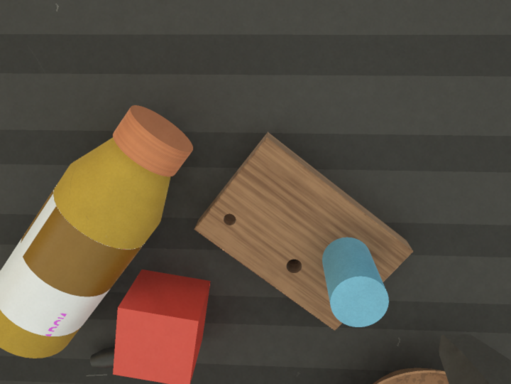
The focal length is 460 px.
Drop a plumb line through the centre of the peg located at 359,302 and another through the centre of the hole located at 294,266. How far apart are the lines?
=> 2.4 centimetres.
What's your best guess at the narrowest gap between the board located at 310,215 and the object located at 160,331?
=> 2.4 centimetres.
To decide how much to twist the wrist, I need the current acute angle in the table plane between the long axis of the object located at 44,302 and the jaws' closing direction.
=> 52°.
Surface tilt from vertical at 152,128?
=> 0°.
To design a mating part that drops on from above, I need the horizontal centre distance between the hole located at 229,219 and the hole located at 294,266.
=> 3.7 centimetres.
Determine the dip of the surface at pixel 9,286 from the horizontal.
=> 33°.
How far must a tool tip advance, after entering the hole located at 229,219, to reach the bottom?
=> 0.5 centimetres.
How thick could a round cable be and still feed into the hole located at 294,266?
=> 0.7 centimetres.
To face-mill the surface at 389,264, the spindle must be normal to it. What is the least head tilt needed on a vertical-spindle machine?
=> 0°.
